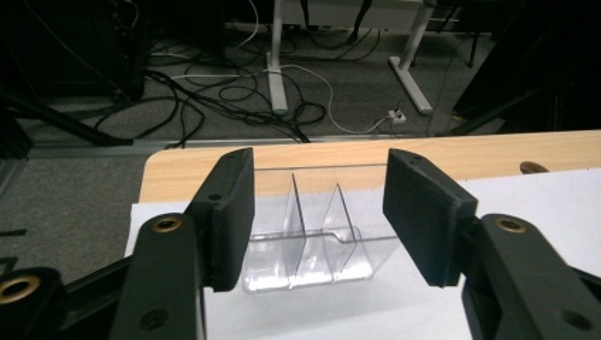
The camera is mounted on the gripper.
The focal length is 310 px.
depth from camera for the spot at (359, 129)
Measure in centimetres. 136.4cm
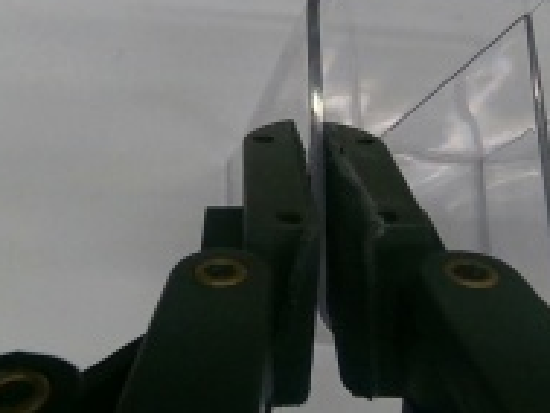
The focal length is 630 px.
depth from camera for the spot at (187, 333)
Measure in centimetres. 6.5cm
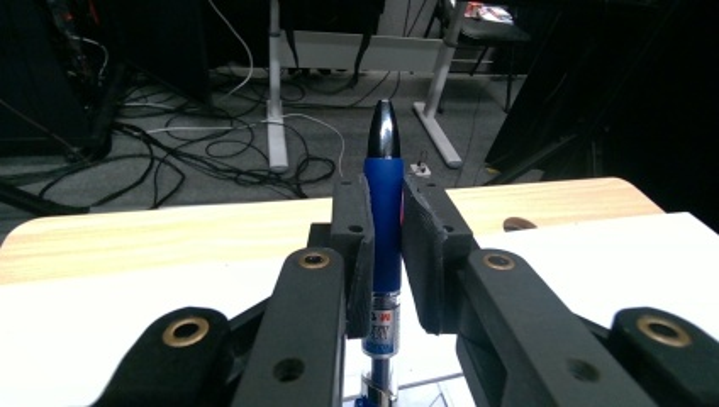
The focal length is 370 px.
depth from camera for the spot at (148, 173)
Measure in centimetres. 127.1cm
